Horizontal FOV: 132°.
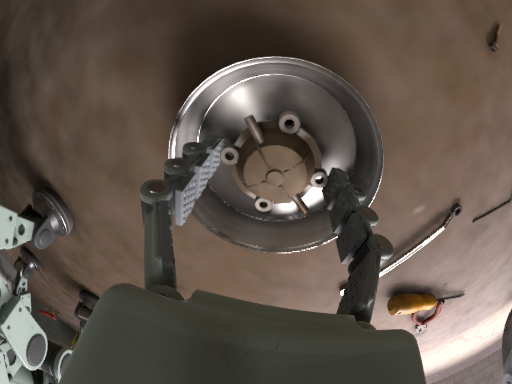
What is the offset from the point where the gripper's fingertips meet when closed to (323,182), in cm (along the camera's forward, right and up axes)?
(0.8, 3.6, -0.5)

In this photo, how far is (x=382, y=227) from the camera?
0.211 metres

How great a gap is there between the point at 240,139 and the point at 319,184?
0.065 metres

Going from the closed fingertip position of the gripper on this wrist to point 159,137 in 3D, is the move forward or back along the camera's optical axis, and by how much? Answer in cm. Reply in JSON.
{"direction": "forward", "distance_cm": 3.5}

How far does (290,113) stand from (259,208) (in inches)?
3.06

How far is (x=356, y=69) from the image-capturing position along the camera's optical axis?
5.36 inches

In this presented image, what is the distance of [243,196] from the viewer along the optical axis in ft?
0.636

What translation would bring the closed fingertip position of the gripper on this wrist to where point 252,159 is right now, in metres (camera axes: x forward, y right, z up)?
(-0.008, -0.015, 0.008)

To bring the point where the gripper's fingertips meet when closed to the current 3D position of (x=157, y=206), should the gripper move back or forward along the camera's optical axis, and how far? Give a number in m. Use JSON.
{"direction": "back", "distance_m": 0.067}

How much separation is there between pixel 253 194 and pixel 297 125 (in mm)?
64

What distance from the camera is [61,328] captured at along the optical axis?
96.1 centimetres

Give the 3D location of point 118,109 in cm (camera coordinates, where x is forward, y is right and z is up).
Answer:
(17.1, -12.9, 7.7)

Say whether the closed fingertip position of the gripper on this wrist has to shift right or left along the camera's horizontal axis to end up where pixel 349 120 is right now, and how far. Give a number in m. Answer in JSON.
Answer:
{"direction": "right", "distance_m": 0.056}

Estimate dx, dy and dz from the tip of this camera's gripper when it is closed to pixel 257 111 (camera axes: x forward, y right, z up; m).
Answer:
(0.004, -0.012, 0.046)

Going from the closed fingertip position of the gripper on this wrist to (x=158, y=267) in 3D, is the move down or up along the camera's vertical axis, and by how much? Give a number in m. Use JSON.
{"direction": "down", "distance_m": 0.036}

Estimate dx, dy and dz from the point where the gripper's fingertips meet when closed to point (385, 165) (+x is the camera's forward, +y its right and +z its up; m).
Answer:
(0.026, 0.103, 0.011)

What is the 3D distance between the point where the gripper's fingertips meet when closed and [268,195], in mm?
16

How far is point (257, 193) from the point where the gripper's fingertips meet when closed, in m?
0.019

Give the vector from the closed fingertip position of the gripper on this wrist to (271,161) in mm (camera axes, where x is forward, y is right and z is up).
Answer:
(-11, -3, 7)

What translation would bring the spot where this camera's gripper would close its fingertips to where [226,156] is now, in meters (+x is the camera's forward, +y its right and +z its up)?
(0.009, -0.034, 0.013)
